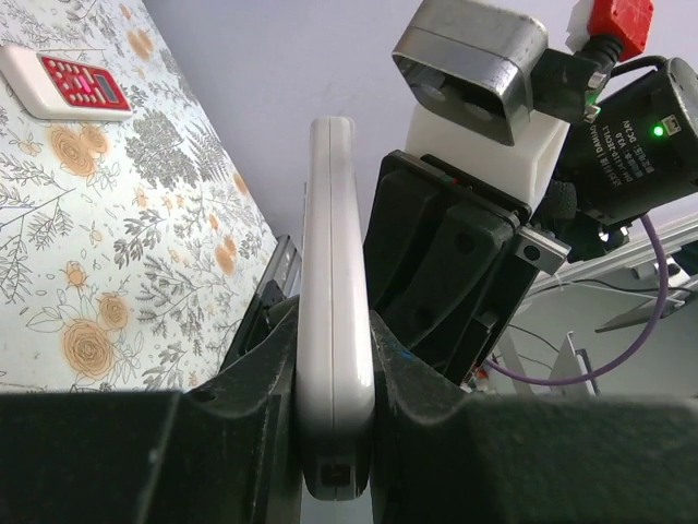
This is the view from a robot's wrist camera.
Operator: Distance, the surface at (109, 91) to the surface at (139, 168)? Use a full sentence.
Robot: The estimated distance from the surface at (139, 168) to the surface at (109, 91) is 7.6 centimeters.
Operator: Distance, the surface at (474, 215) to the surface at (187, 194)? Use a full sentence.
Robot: The estimated distance from the surface at (187, 194) to the surface at (474, 215) is 43.8 centimeters.
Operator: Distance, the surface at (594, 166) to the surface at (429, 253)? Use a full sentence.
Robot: The estimated distance from the surface at (429, 253) to the surface at (594, 166) is 9.6 centimeters.
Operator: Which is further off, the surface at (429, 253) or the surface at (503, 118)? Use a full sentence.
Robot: Comparing the surface at (429, 253) with the surface at (503, 118), the object at greater depth is the surface at (429, 253).
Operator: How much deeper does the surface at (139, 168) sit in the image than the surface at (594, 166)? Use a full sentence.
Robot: The extra depth of the surface at (139, 168) over the surface at (594, 166) is 24.9 centimeters.
